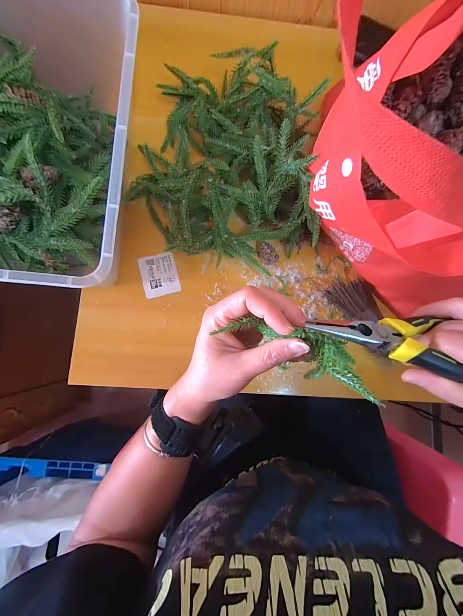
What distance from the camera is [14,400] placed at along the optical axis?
1.635ft

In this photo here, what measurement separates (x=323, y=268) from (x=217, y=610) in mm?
349

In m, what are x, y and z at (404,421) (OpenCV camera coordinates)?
(0.608, 0.401, 0.870)

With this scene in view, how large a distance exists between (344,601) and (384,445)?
0.313 meters

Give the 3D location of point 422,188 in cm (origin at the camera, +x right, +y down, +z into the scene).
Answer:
(8.4, -5.3, 10.9)

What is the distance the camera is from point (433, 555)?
16.3 cm

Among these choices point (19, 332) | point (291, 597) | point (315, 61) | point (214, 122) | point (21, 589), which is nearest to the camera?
point (291, 597)

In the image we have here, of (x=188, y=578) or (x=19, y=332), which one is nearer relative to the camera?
(x=188, y=578)

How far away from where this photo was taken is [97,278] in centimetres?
20.3

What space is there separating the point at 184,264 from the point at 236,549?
11.65 inches

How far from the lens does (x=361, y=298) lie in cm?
33.7

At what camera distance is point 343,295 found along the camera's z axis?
13.41 inches

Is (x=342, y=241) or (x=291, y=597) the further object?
(x=342, y=241)

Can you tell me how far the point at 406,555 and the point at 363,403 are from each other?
9.85 inches

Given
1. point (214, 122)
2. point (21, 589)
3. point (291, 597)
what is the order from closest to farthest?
1. point (291, 597)
2. point (21, 589)
3. point (214, 122)

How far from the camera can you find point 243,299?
17.5 centimetres

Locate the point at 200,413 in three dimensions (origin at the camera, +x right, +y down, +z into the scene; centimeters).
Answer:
(-2.7, 9.3, 21.7)

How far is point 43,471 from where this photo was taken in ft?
1.609

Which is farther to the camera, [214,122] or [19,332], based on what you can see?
[19,332]

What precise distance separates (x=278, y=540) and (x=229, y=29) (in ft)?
2.171

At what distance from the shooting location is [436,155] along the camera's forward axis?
9.8 cm

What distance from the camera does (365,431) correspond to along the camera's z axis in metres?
0.386

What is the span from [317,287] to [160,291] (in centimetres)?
22.2
